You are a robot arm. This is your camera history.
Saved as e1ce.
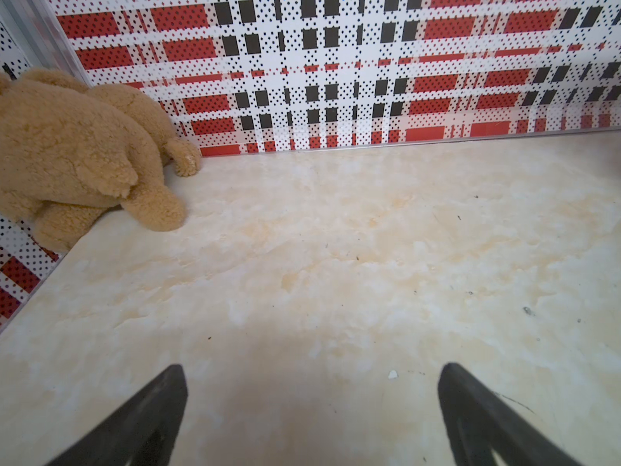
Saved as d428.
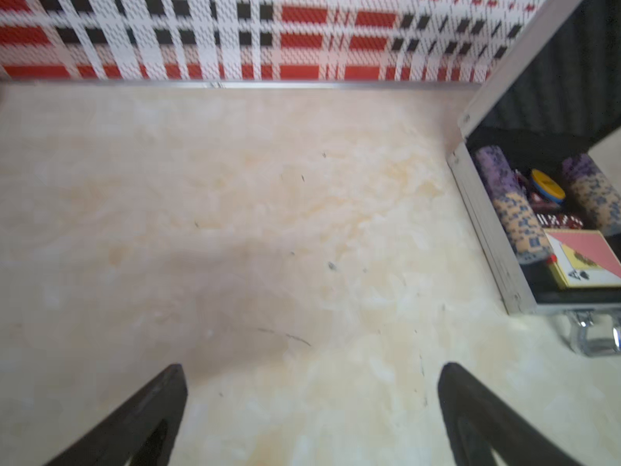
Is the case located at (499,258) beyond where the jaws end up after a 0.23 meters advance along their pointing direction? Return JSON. {"estimate": false}
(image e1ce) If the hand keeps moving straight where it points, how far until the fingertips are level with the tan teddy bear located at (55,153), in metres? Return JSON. {"estimate_m": 0.165}
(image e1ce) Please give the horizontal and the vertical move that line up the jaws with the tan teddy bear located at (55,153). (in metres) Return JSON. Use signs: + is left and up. {"left_m": 0.216, "up_m": 0.042}
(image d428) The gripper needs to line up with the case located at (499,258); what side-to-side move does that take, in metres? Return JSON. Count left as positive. {"left_m": -0.206}
